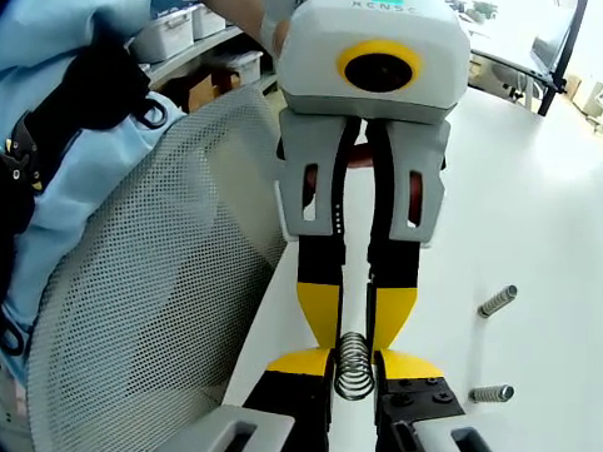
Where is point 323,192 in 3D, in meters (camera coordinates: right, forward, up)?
(0.010, 0.121, 0.015)

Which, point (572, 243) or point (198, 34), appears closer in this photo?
point (572, 243)

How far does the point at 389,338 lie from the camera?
12.0cm

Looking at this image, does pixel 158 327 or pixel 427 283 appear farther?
pixel 427 283

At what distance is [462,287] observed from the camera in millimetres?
242

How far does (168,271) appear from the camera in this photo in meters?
0.226

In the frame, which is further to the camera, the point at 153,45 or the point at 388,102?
the point at 153,45

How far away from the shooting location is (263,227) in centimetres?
31.1

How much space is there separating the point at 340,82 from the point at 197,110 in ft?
0.667

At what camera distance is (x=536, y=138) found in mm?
393

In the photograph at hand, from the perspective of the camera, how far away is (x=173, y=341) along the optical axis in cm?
21.6

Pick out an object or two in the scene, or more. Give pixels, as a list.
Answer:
- mesh chair (152,317)

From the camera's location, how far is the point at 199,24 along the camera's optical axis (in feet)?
3.741

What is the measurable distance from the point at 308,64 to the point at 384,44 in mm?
27

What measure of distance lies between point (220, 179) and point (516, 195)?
409mm

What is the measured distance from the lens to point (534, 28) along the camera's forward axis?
154.6 centimetres

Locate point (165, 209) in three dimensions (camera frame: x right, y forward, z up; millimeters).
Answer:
(-128, 225, 14)

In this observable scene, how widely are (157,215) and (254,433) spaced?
0.216 m
